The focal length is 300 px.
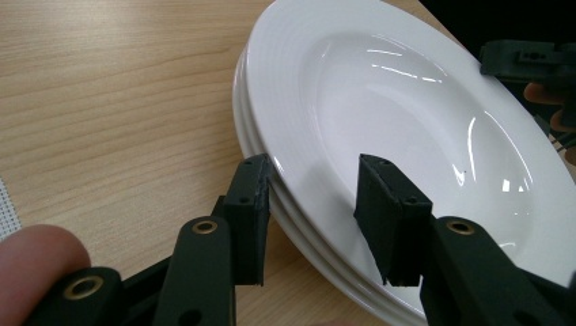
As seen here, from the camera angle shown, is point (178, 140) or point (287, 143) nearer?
point (287, 143)

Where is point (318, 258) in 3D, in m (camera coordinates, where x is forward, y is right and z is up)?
(0.098, 0.010, -0.032)

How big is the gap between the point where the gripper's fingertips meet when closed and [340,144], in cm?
6.6

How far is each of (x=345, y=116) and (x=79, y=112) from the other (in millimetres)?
142

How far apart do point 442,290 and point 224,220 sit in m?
0.052

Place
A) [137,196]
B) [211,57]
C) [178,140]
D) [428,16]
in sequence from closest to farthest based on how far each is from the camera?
1. [137,196]
2. [178,140]
3. [211,57]
4. [428,16]

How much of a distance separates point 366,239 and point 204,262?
5.3cm

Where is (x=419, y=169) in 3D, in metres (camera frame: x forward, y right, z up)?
(0.188, 0.084, -0.004)

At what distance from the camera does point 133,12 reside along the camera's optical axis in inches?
7.34

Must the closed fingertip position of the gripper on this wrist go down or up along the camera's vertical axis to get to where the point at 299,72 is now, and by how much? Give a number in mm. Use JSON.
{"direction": "up", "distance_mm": 52}

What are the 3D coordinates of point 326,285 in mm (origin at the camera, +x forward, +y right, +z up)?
(145, 19, -60)

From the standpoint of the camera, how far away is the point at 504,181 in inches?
7.62

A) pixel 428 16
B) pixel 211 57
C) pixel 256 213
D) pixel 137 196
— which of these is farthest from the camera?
pixel 428 16

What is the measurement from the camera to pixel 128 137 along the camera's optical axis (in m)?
0.143

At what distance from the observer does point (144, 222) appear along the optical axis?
0.127 meters

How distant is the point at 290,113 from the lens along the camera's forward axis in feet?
0.386

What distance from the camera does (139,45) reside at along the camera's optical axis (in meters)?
0.174

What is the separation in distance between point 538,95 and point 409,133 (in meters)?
0.127

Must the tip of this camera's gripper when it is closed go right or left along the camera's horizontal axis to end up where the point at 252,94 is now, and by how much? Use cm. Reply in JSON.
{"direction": "left", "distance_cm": 2.3}

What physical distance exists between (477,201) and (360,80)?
10.8 centimetres

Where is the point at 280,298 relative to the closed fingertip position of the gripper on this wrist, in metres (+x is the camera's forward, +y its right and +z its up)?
(0.020, -0.013, -0.054)

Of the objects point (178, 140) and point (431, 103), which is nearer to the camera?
point (178, 140)

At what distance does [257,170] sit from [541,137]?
223 millimetres

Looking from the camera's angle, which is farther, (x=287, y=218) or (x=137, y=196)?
(x=137, y=196)

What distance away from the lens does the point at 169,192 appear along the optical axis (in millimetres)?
137

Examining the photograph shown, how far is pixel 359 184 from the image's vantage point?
0.097 m

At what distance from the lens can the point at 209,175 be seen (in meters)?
0.150
